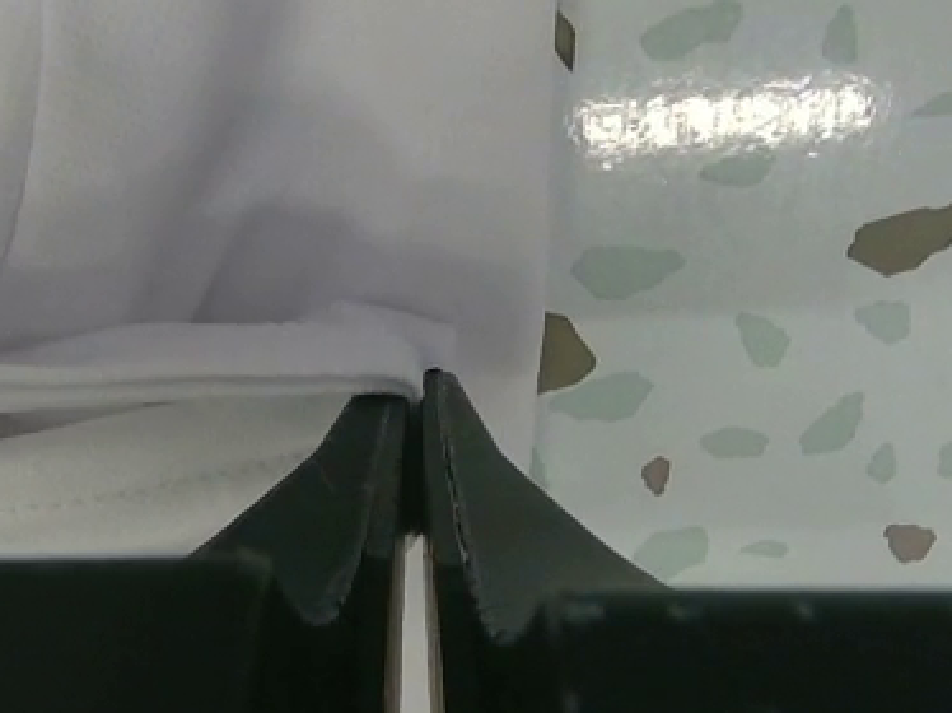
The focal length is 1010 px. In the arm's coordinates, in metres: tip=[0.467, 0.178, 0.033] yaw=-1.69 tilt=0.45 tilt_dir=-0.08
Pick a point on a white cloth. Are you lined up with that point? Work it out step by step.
White cloth: at (72, 6)
Spot straight below the gripper: (416, 335)
Offset right in the picture ≈ -0.044 m
Offset up in the picture ≈ 0.057 m
Picture right, in the arm's axes = (cos(yaw), sin(yaw)) = (cos(-1.69), sin(-1.69)) = (-0.119, -0.993)
Picture up, in the arm's axes = (-sin(yaw), cos(yaw)) = (0.993, -0.119)
Move = offset right × picture right + offset up × picture up = -0.044 × (-0.119, -0.993) + 0.057 × (0.993, -0.119) = (0.062, 0.037) m
New position = tip + move = (0.467, 0.178) + (0.062, 0.037) = (0.529, 0.215) m
Distance to move = √(0.062² + 0.037²) = 0.072 m
Lined up (within 0.02 m)? 0.072 ≥ 0.02, so no
